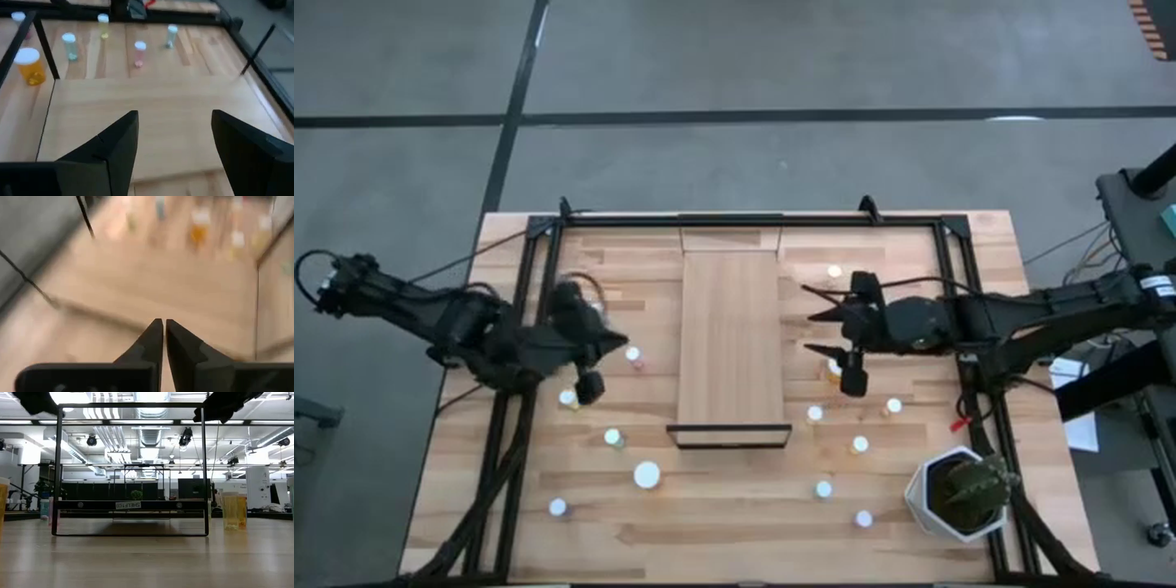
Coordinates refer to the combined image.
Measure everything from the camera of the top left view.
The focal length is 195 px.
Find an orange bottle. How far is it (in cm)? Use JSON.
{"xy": [29, 65], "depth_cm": 36.7}
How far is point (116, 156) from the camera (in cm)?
6.6
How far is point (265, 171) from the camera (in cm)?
6.3
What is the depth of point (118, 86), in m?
0.37
